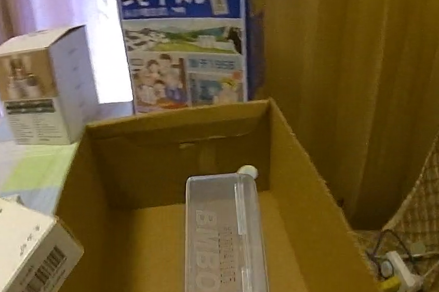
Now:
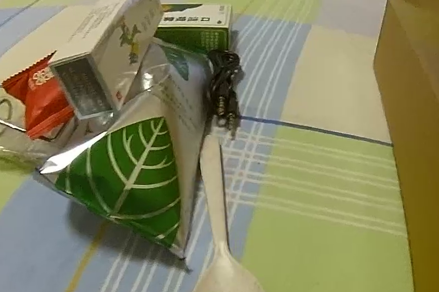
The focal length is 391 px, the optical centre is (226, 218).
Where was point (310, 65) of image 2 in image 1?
hidden
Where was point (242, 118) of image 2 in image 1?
hidden
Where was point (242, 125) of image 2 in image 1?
hidden
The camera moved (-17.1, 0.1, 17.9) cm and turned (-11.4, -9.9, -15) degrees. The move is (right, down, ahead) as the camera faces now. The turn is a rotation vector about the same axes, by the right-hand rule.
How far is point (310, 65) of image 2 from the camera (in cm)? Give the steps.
Same point in image 1: hidden, so can't triangulate
Depth ≈ 30.2 cm
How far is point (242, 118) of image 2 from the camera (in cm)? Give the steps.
Same point in image 1: hidden, so can't triangulate
Depth ≈ 25.5 cm
